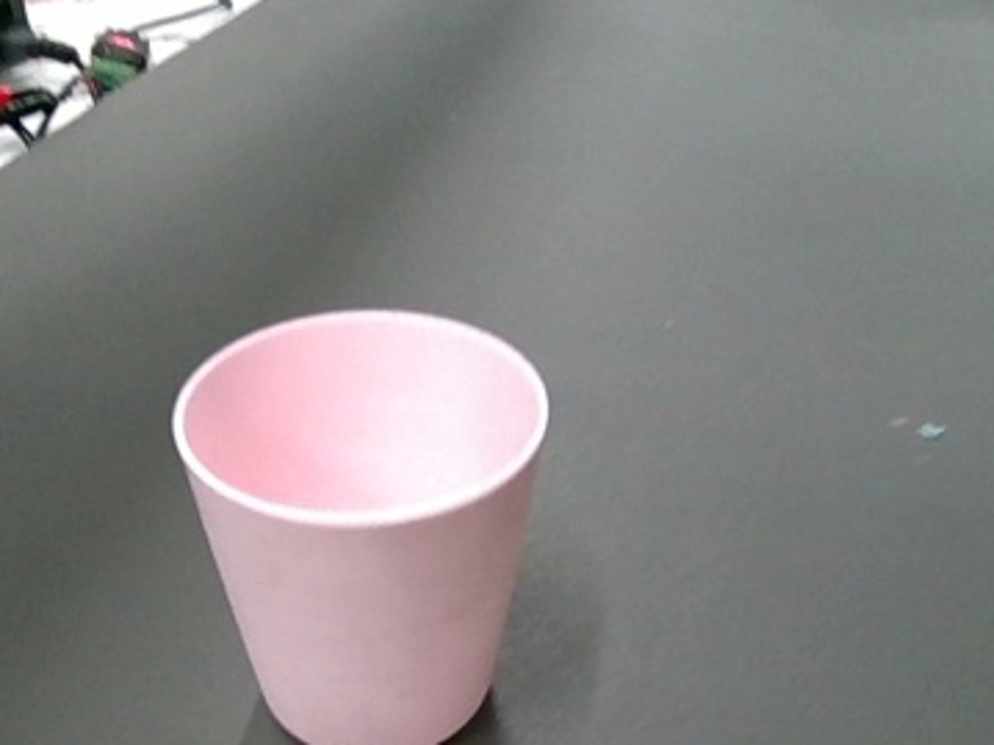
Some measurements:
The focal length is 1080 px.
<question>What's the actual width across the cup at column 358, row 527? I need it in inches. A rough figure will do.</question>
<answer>3 in</answer>
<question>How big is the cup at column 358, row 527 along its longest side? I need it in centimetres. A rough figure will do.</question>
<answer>10 cm</answer>
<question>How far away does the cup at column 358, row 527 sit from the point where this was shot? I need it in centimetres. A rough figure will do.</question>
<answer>19 cm</answer>
